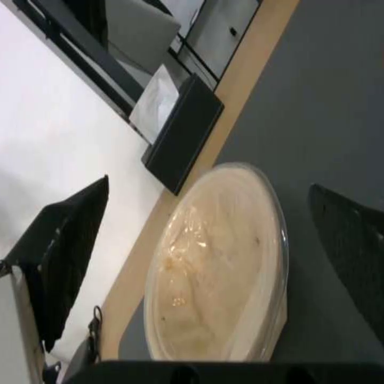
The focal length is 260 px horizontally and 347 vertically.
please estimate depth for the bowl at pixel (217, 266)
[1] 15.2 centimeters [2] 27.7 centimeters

2

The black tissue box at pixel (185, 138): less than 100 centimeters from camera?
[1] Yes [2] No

1

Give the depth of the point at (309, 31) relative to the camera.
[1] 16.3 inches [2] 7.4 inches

1

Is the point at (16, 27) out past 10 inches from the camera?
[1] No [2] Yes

2

